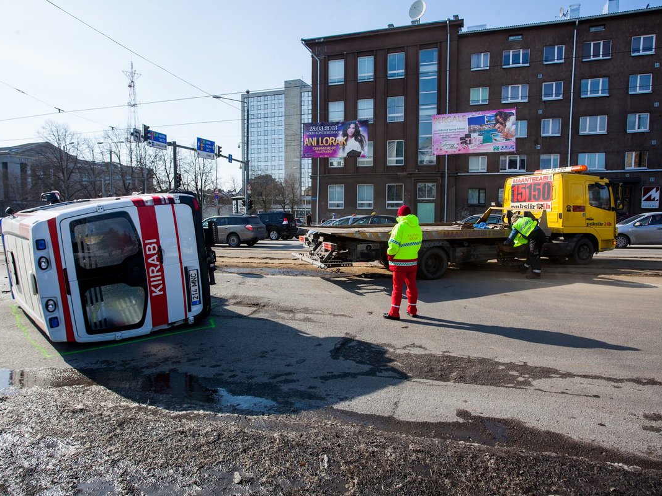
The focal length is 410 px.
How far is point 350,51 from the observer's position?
118 feet

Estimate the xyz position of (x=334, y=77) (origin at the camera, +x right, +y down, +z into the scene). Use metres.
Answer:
(0.32, -15.19, 36.76)

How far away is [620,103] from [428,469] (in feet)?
124

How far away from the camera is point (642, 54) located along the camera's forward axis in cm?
3093

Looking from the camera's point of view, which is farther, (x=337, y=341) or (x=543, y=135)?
(x=543, y=135)

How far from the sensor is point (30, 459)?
9.70 ft

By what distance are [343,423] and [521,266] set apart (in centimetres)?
945

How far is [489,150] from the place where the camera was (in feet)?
87.5

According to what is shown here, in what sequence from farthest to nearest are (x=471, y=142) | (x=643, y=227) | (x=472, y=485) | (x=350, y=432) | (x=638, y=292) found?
(x=471, y=142)
(x=643, y=227)
(x=638, y=292)
(x=350, y=432)
(x=472, y=485)

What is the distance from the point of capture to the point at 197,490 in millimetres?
2598

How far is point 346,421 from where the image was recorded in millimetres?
3443

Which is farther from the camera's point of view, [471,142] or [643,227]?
[471,142]

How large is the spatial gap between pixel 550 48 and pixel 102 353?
124ft

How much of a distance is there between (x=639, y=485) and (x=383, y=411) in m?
1.78

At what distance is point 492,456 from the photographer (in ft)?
9.55

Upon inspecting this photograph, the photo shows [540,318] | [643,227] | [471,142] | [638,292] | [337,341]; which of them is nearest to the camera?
[337,341]

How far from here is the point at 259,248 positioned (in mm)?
18838

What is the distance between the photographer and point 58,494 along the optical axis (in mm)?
2595

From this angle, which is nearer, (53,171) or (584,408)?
(584,408)

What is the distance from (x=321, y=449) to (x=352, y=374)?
4.74 ft

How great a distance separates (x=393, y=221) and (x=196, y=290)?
40.5ft

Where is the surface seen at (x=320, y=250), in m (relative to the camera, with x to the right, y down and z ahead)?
(-0.25, 0.05, 9.58)

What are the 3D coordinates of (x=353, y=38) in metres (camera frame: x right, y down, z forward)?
(1.97, -18.11, 35.77)
